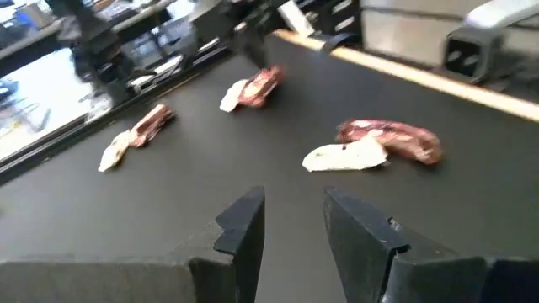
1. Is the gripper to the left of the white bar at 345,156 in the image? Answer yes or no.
Yes
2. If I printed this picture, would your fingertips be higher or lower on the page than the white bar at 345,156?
Lower
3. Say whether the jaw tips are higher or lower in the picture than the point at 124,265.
Higher
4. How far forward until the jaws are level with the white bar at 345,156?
0.147 m
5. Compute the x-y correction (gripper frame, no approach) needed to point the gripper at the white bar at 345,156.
0.060 m right, 0.035 m down
